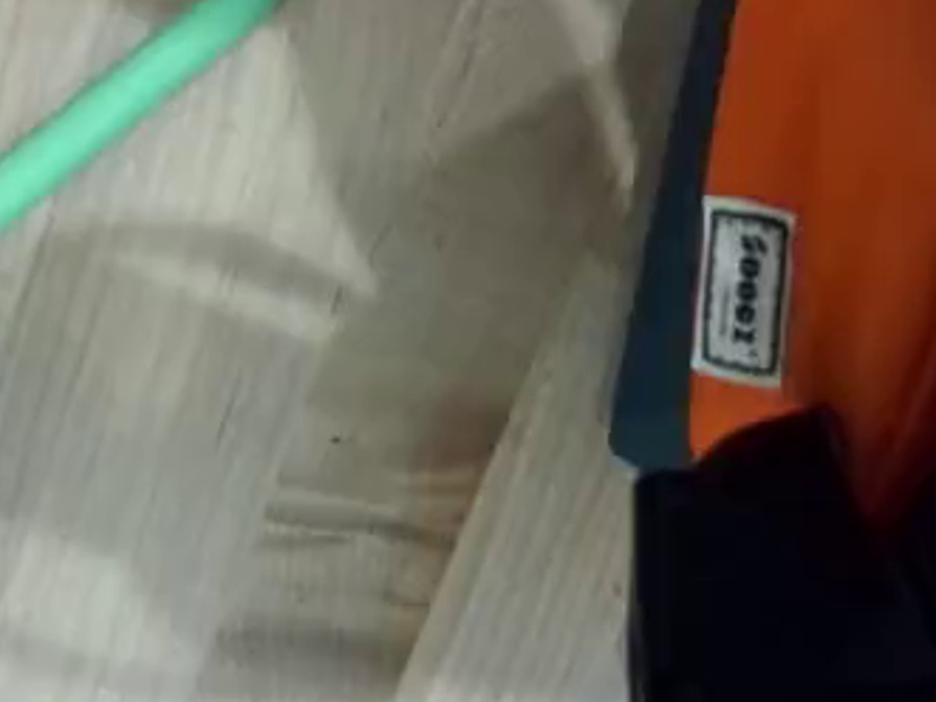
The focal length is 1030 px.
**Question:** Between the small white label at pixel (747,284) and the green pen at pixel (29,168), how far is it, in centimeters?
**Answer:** About 13.8 centimeters, straight-line.

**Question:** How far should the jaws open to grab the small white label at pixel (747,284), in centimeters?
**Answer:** Just about 1.7 centimeters.

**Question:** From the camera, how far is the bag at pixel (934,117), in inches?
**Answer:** Somewhere near 6.6 inches.

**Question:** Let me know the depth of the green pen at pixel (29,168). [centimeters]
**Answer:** It's roughly 19.6 centimeters from the lens.

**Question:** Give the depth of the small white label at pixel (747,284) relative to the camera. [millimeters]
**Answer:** Somewhere near 195 millimeters.

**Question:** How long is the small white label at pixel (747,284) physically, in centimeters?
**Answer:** My estimate is 3.5 centimeters.

